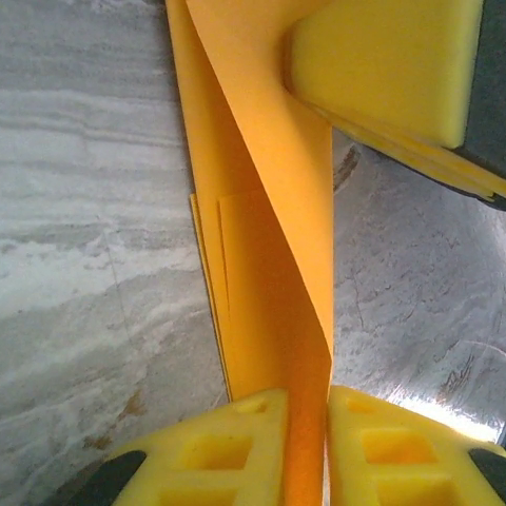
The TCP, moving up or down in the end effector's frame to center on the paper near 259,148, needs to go 5 centimetres up.
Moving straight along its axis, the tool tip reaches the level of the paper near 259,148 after 2 centimetres.
